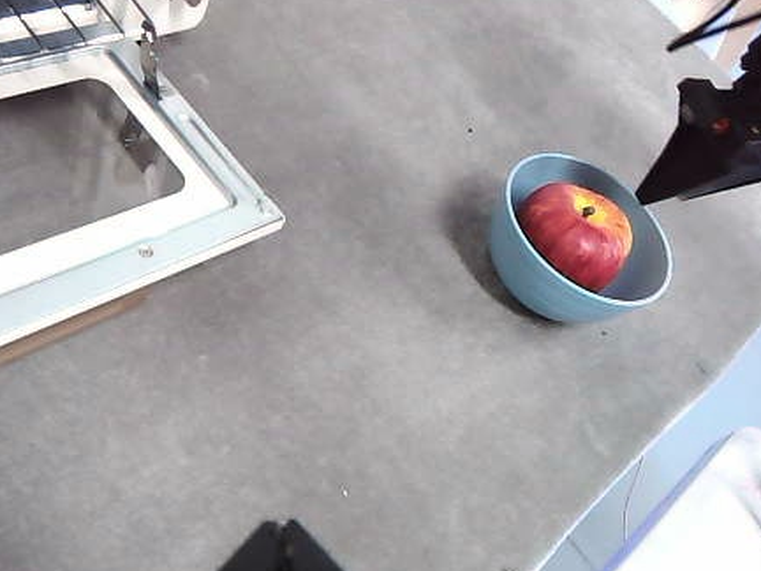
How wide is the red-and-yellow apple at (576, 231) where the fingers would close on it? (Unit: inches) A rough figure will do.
3 inches
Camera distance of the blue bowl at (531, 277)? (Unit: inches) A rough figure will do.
19 inches
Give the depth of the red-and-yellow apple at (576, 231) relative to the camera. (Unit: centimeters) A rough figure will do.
50 centimeters
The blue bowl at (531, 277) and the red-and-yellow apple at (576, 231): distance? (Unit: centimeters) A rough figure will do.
4 centimeters
